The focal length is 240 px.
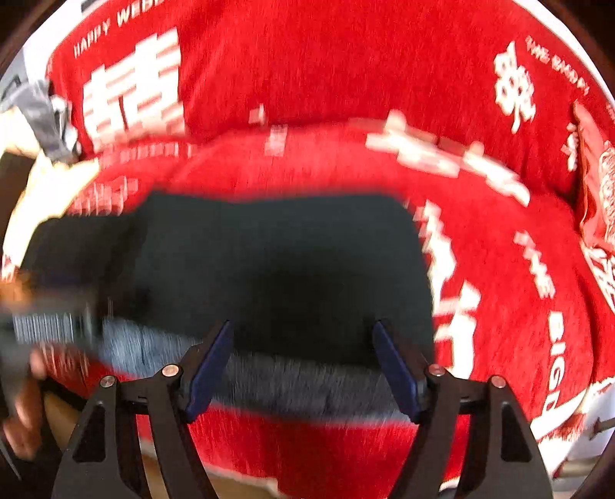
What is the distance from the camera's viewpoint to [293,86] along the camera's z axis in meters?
0.327

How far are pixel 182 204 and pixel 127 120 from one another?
17.27 inches

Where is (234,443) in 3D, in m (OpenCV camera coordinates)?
(-0.051, 0.141, 0.137)

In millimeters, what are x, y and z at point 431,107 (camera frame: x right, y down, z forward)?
(230, -273, 309)

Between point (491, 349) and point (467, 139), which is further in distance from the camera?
point (467, 139)

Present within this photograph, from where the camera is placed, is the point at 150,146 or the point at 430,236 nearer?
the point at 430,236

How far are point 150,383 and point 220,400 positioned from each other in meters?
0.101

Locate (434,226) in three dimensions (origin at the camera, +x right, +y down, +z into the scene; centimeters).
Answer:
(14.5, -3.8, 22.8)

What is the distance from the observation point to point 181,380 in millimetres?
71

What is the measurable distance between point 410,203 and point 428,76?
26.1 centimetres

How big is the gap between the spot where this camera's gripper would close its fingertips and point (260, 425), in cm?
9.2

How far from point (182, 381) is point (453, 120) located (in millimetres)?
508

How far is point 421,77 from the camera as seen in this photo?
270mm

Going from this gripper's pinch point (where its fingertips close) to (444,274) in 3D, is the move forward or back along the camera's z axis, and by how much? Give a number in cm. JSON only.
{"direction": "forward", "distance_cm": 6.3}

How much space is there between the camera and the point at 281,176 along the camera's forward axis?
0.943 feet

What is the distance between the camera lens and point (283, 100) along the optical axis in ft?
1.159

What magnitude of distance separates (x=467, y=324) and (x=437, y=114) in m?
0.370

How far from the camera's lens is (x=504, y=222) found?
0.240 m

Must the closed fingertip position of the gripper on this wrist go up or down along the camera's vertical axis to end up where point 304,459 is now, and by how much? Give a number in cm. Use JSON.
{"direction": "down", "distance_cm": 10.9}

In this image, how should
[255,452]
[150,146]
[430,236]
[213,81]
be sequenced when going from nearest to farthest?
1. [255,452]
2. [430,236]
3. [213,81]
4. [150,146]

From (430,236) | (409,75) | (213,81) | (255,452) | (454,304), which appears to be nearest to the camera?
(255,452)

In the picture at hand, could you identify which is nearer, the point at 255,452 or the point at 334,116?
the point at 255,452

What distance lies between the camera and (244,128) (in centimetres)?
41.2

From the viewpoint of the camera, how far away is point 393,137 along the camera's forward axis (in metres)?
0.369

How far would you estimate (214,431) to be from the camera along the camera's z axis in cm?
14.2

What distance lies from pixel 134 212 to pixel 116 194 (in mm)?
156

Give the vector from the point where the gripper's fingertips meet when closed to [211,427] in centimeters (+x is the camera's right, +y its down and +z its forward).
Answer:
(-7.2, 9.5, 1.4)
